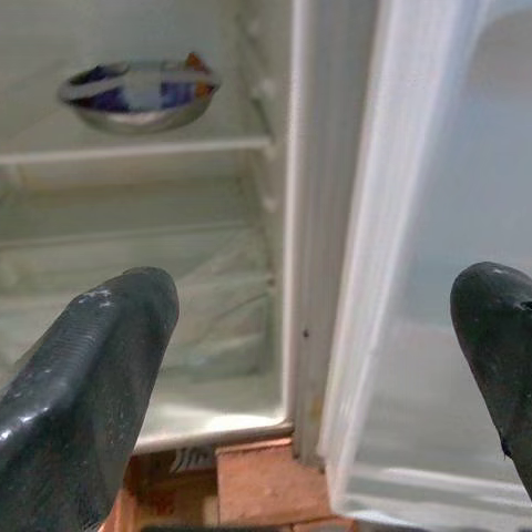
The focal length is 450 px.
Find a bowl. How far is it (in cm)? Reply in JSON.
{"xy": [135, 91], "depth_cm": 45.7}
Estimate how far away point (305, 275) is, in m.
0.430
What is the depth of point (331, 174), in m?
0.341
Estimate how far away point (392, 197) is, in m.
0.250
